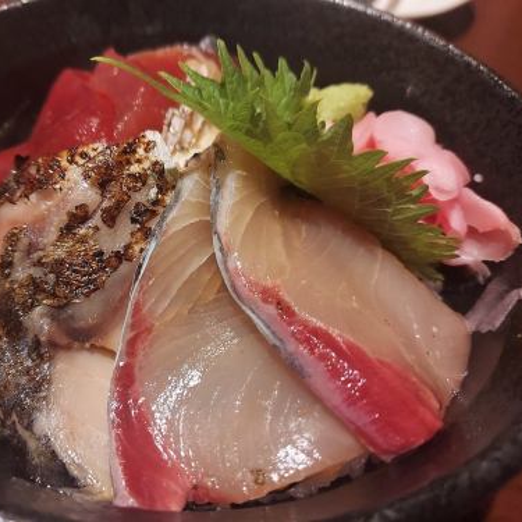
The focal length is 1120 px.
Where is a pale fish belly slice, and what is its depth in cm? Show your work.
Pixel: (73, 311)
Opposite edges: (34, 453), (117, 146)
Span in the image = √((117 − 34)² + (453 − 146)²) = 318 px
Real span ≈ 6.2 cm
Depth = focal length × real span / span in the image = 1120 × 6.2 / 318 = 21.8 cm
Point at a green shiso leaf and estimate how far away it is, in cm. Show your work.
Pixel: (313, 146)
Opposite edges: (96, 57), (455, 249)
Span in the image = √((455 − 96)² + (249 − 57)²) = 407 px
Real span ≈ 7.9 cm
Depth = focal length × real span / span in the image = 1120 × 7.9 / 407 = 21.7 cm
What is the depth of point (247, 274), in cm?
20.8
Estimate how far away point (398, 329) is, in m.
0.216
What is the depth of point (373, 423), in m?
0.202
